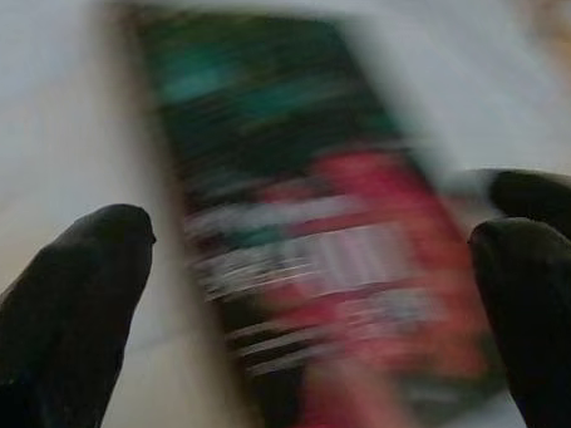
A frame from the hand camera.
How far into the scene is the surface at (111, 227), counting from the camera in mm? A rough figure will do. 88 mm.
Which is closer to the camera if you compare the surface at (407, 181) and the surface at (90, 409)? The surface at (90, 409).
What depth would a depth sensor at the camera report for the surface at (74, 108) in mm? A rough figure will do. 180 mm.
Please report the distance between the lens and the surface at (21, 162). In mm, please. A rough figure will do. 163 mm.
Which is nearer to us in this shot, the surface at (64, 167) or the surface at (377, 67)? The surface at (64, 167).
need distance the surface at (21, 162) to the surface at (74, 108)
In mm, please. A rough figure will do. 29 mm.
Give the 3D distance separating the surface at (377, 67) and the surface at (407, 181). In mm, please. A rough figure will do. 73 mm.
